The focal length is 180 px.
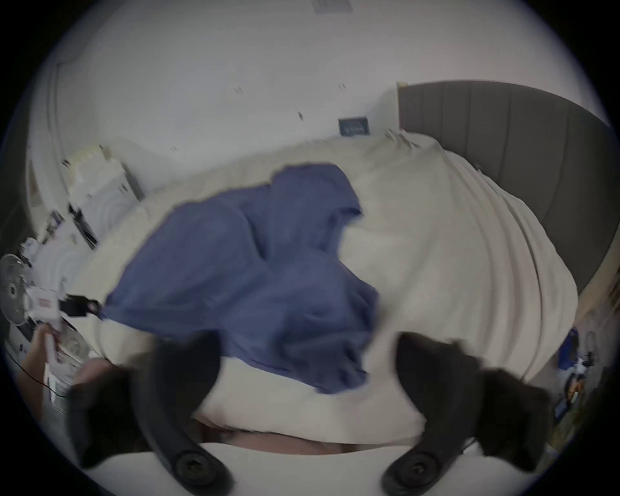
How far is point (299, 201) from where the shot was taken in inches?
14.51

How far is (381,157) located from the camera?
497 mm

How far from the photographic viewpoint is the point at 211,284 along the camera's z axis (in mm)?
257

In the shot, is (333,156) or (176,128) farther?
(176,128)

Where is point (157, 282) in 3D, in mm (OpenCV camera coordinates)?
(-311, 70, 284)

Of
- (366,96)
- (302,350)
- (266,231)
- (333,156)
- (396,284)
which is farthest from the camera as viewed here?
(366,96)

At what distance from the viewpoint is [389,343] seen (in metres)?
0.159

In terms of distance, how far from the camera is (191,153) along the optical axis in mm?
1047

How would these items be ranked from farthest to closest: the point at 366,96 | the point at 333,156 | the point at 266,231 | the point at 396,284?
the point at 366,96, the point at 333,156, the point at 266,231, the point at 396,284

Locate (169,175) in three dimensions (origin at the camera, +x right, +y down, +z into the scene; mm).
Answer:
(-1169, -603, 1146)

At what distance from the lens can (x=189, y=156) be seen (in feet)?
3.479

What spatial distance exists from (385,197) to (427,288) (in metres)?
0.218

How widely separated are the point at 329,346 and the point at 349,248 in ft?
0.484

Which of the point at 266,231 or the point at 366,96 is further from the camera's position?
the point at 366,96

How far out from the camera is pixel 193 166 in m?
1.116

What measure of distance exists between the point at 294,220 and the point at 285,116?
96.6 cm

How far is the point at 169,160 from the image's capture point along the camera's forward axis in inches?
41.85

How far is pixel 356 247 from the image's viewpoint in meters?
0.269

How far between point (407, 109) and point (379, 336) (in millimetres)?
1004

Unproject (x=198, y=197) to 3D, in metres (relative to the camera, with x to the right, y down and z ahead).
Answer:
(-0.422, -0.191, 0.592)

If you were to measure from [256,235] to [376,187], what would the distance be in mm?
274

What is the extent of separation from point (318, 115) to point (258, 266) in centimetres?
105.8

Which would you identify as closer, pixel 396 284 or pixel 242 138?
pixel 396 284
